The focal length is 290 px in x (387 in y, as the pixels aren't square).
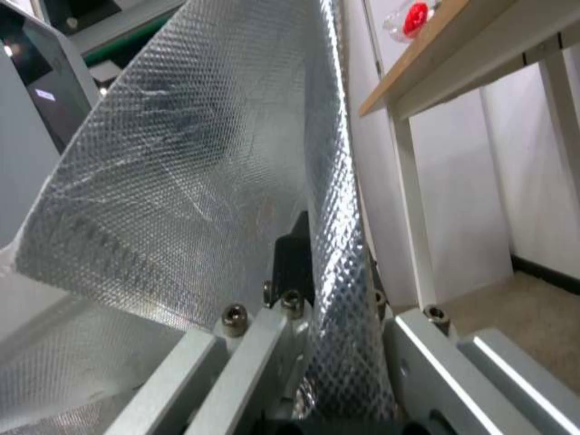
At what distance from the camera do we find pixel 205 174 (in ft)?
0.512

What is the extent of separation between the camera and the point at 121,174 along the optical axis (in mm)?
134

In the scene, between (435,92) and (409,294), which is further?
(409,294)

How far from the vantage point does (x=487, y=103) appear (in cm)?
127.9

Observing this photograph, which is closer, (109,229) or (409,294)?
(109,229)

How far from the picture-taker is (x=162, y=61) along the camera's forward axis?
134 mm

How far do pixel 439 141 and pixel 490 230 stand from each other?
0.398 meters

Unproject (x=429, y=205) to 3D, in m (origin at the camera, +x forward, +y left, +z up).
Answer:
(1.330, -0.621, 0.048)

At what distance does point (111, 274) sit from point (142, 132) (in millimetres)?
53

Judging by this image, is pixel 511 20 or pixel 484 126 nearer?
pixel 511 20

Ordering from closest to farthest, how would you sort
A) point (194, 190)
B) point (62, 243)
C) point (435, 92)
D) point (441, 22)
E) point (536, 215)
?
1. point (62, 243)
2. point (194, 190)
3. point (441, 22)
4. point (435, 92)
5. point (536, 215)

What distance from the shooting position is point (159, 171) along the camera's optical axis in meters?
0.142

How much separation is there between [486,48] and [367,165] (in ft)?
3.221

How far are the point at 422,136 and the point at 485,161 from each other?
0.299 m

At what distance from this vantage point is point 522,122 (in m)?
1.121

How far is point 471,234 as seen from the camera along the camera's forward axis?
1.342 metres

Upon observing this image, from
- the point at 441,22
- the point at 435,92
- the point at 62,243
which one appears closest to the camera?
the point at 62,243

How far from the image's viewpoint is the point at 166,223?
0.492ft

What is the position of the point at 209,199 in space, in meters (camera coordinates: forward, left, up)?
(0.160, 0.046, 0.008)

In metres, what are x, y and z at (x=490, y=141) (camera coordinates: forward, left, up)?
(1.300, -0.885, 0.262)

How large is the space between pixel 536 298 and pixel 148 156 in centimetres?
146.8

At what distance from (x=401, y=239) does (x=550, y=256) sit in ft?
1.837

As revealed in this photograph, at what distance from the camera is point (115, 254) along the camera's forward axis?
5.42 inches
